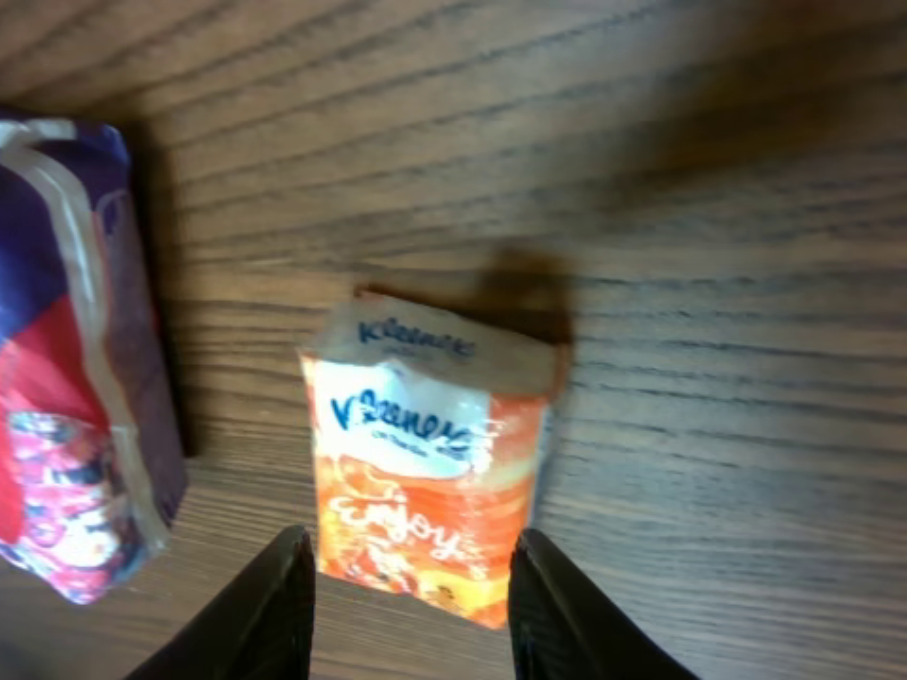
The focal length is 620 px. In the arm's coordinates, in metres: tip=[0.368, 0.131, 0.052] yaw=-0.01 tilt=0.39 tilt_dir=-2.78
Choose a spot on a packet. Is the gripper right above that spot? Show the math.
Packet: pixel (433, 386)
Going straight down, the gripper lands at: (464, 439)
Gap right in the picture ≈ -0.006 m
Gap up in the picture ≈ 0.010 m
Picture right, in the arm's axes = (cos(yaw), sin(yaw)) = (cos(-0.01), sin(-0.01)) = (1.000, -0.010)
Picture up, in the arm's axes = (-sin(yaw), cos(yaw)) = (0.010, 1.000)
Move = gap right · picture right + gap up · picture up = -0.006 · (1.000, -0.010) + 0.010 · (0.010, 1.000) = (-0.006, 0.010) m
Target = tip + move = (0.368, 0.131) + (-0.006, 0.010) = (0.362, 0.141) m
Distance to move = √((-0.006)² + 0.010²) = 0.012 m
Lined up (within 0.02 m)? 0.012 < 0.02, so yes
